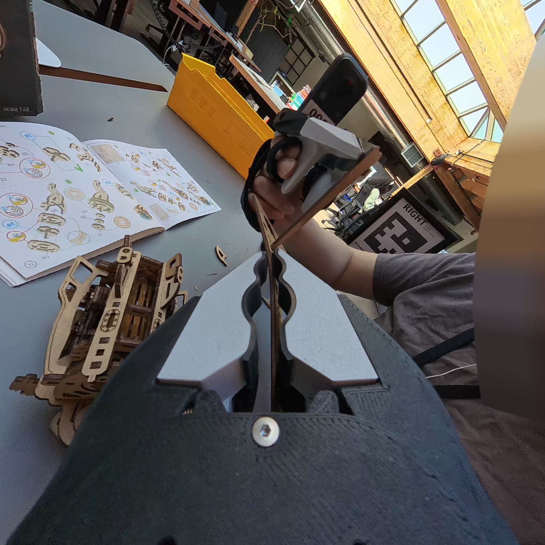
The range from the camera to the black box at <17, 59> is 8.1 inches.
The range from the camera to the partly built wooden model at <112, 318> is 4.9 inches.
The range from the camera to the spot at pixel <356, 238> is 35.9 inches.
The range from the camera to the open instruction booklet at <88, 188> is 9.0 inches.
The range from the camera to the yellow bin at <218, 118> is 20.2 inches.
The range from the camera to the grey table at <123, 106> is 15.4 inches.
